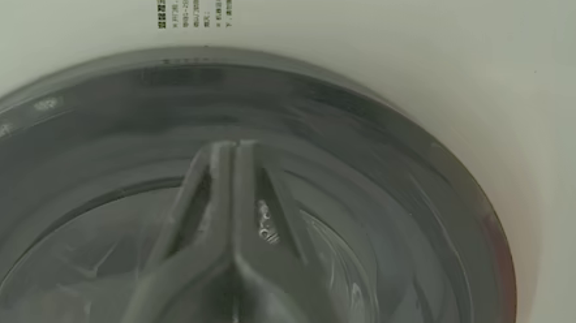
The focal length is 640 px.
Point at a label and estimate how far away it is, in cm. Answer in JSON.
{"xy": [190, 1], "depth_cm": 40.1}
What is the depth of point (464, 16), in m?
0.428
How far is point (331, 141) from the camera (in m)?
0.424
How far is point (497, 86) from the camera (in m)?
0.450
